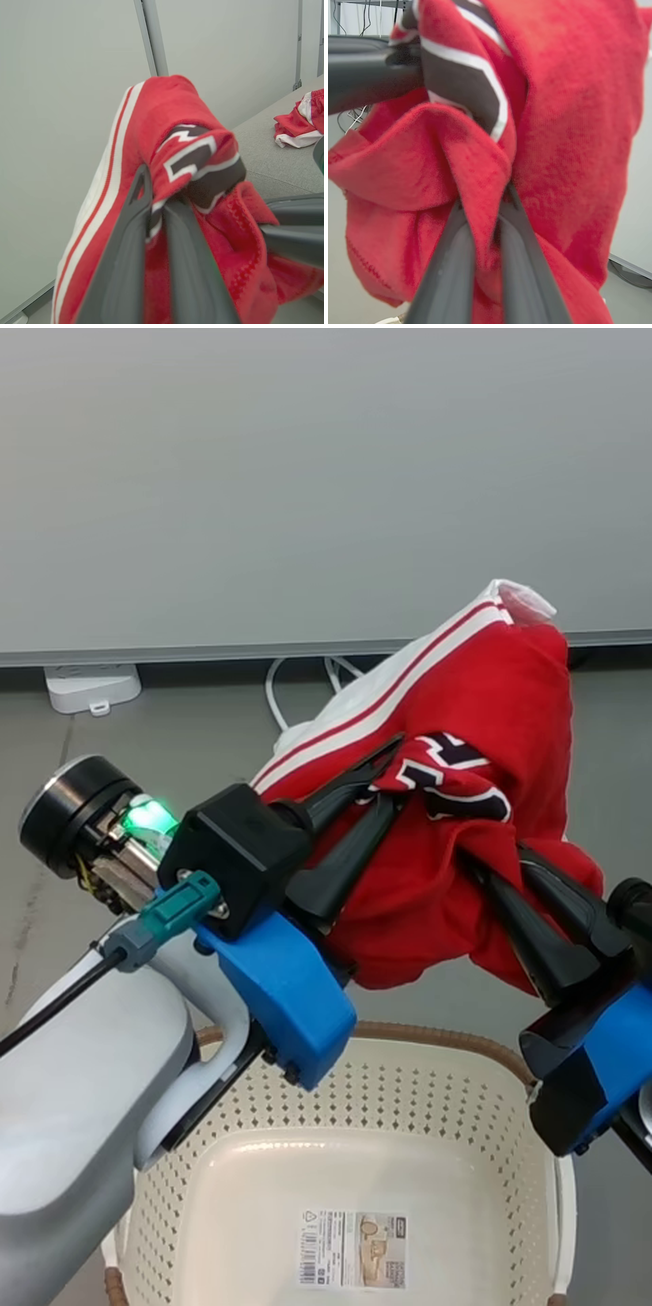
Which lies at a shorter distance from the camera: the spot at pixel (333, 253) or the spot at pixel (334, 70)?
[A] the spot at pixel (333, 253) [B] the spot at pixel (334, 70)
B
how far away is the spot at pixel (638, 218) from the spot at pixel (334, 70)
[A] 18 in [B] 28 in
B
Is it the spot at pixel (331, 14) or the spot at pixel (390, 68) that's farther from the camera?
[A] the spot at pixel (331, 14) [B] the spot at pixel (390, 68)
A
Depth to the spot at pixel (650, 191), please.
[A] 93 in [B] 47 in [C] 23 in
C
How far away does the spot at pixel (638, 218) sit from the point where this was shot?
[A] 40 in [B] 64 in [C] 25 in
C
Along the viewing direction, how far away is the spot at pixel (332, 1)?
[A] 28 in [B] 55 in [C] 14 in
B
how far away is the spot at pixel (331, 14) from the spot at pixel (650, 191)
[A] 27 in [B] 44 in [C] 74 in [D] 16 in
C
